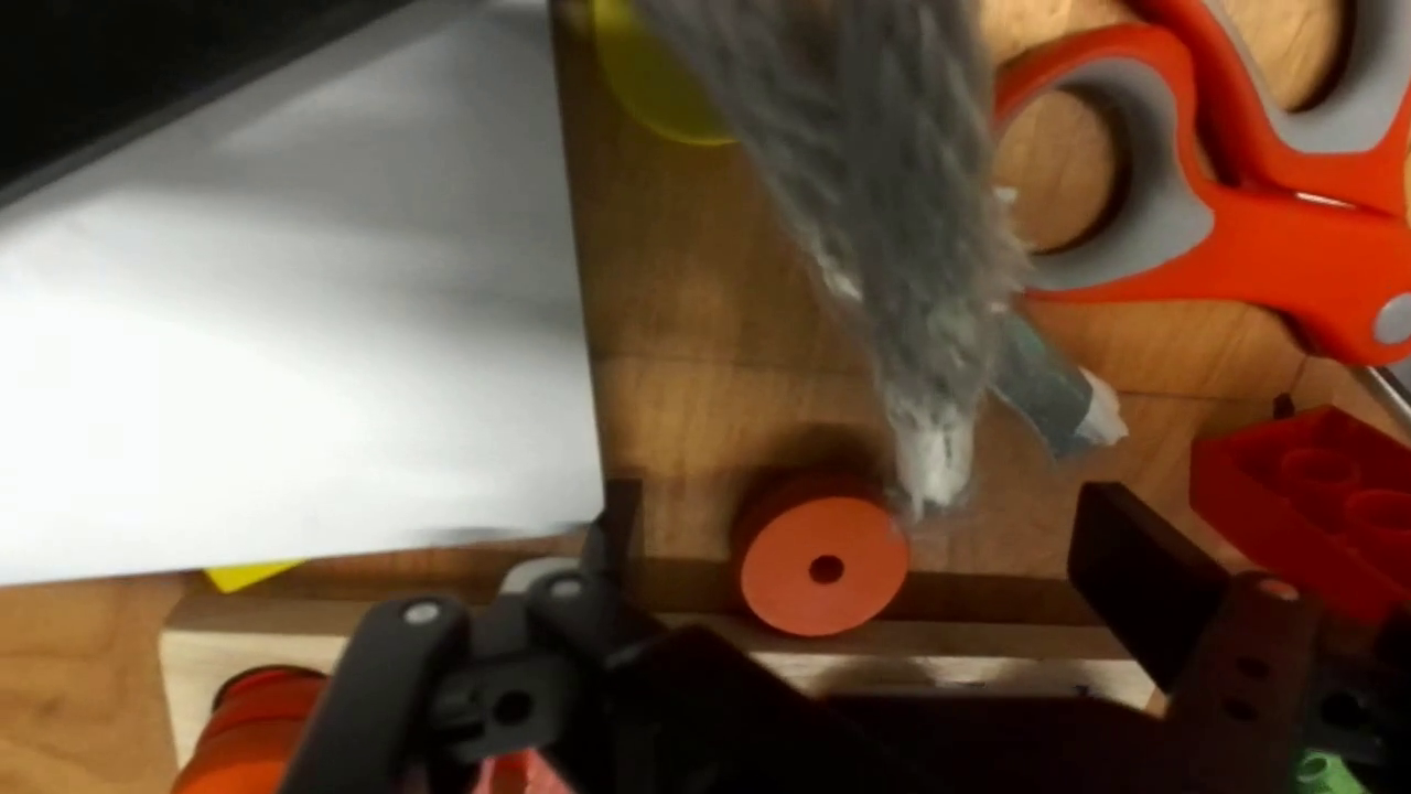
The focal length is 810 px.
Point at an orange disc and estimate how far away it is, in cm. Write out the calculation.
Location: (825, 555)
Endpoints: (748, 605), (886, 510)
Apparent size = sqrt((886 - 748)**2 + (605 - 510)**2) = 168 px
Actual size ~ 3.4 cm
Depth = focal length * actual size / apparent size = 810 * 3.4 / 168 = 16.4 cm
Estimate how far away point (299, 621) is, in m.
0.157
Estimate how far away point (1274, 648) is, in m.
0.095
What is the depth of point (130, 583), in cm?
15.7
